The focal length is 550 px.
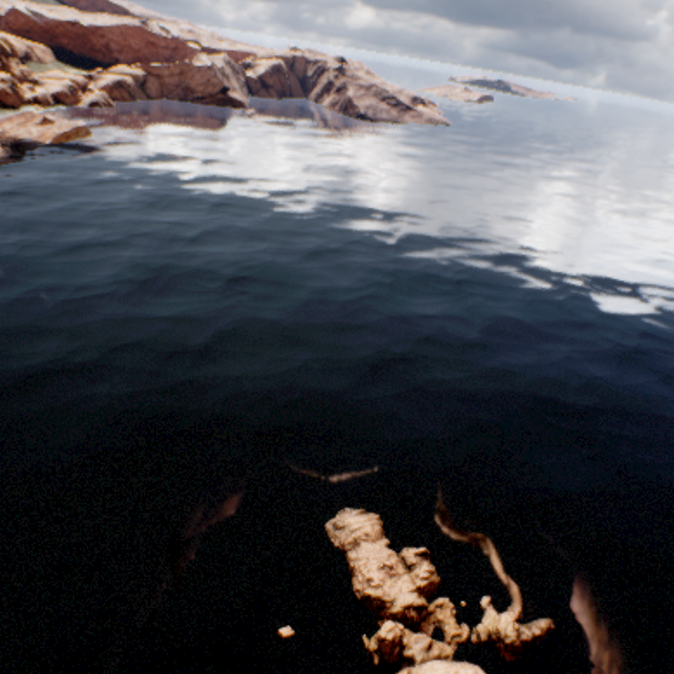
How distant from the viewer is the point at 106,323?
1474 inches

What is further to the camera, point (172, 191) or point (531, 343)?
point (172, 191)

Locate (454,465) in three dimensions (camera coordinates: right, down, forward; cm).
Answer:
(622, 674, 2838)

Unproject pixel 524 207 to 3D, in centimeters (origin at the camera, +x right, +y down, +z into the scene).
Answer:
(2678, -1839, 7908)

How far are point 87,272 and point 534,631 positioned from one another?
128 ft

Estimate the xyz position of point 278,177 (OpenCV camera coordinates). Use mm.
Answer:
(-7650, -21087, 76272)

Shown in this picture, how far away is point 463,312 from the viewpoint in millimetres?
45283

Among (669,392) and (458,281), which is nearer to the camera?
(669,392)

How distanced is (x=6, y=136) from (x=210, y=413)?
219 feet

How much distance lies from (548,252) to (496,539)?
45499 millimetres

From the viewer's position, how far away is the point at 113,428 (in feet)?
92.7

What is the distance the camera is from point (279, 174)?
78.0m

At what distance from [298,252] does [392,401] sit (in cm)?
2416

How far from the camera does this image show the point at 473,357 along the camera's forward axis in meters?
38.8

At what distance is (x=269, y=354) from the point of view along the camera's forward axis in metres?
36.2

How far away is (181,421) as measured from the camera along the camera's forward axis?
29.3m

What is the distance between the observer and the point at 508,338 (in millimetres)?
42080

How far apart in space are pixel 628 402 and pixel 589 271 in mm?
26222

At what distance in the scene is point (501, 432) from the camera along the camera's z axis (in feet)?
103

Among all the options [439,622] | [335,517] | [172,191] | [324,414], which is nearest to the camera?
[439,622]

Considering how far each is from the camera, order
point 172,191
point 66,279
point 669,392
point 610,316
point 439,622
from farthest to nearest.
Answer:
point 172,191, point 610,316, point 66,279, point 669,392, point 439,622

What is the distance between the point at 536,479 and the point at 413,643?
500 inches
